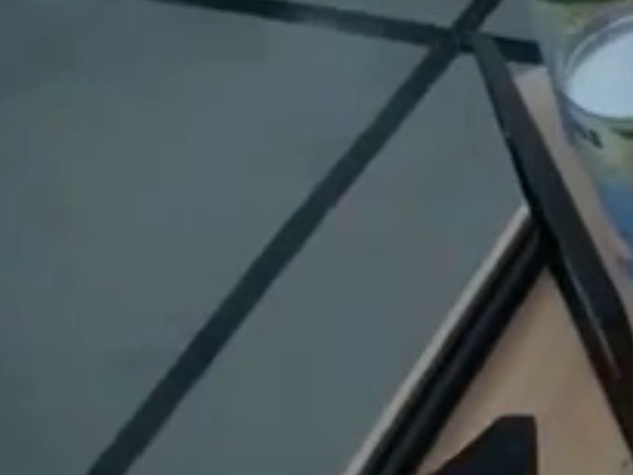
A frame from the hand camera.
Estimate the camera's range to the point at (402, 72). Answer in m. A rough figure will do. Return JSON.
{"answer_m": 2.29}
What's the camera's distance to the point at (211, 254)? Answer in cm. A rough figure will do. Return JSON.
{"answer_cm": 211}
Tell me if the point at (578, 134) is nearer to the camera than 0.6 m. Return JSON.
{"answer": true}
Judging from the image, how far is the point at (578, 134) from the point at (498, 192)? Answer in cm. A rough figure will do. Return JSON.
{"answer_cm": 157}
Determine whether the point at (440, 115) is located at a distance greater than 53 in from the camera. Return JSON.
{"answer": true}
